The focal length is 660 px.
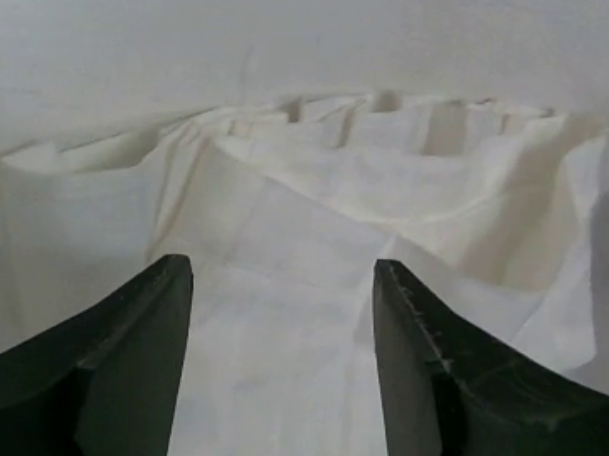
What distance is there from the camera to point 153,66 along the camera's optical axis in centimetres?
21.1

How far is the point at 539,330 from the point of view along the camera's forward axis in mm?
392

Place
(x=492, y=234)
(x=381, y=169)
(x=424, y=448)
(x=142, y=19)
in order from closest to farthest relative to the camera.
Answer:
(x=424, y=448)
(x=142, y=19)
(x=381, y=169)
(x=492, y=234)

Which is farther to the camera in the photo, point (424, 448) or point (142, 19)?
point (142, 19)

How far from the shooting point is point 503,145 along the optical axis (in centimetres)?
34.9

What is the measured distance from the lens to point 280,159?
0.828ft

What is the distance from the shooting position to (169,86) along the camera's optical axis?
0.713ft

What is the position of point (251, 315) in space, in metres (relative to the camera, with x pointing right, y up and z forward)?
(-0.021, -0.034, 0.264)

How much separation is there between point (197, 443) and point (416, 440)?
18.7 cm

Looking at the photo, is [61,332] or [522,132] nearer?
[61,332]

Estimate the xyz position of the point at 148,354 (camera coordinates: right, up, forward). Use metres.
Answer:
(-0.027, -0.022, 0.114)

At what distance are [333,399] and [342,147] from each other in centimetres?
12.3

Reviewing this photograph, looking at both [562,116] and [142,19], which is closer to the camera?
[142,19]

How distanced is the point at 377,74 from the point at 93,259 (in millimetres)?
141

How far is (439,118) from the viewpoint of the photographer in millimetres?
312

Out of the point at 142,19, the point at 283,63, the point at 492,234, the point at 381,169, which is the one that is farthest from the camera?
the point at 492,234

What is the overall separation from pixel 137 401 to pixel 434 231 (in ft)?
0.792

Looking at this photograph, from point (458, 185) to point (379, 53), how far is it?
88mm

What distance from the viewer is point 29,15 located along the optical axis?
7.15 inches

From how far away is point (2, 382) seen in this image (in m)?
0.079

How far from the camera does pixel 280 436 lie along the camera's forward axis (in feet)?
0.979

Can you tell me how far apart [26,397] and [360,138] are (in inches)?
8.69

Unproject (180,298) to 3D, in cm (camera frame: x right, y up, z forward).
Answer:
(-2.6, -1.5, 14.2)
